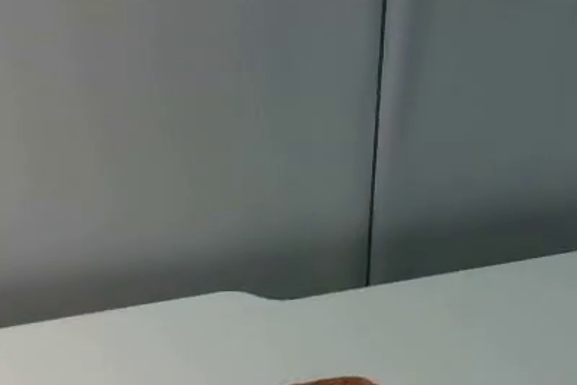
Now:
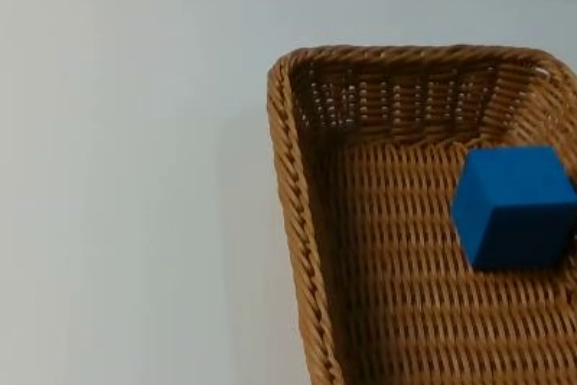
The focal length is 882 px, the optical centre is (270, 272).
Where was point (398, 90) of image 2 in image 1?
out of view
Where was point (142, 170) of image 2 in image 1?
out of view
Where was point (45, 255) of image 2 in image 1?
out of view
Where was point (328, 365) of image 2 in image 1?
out of view
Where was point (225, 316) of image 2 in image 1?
out of view
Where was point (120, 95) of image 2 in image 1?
out of view
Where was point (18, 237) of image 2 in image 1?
out of view
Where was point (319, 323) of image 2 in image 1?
out of view
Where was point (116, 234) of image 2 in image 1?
out of view
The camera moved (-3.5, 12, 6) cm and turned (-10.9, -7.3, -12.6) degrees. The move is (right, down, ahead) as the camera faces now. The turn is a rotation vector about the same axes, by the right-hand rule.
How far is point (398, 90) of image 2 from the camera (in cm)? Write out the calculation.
In image 1: out of view, so can't triangulate
Depth: about 58.6 cm
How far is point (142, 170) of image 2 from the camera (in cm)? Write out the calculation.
In image 1: out of view, so can't triangulate
Depth: about 57.6 cm
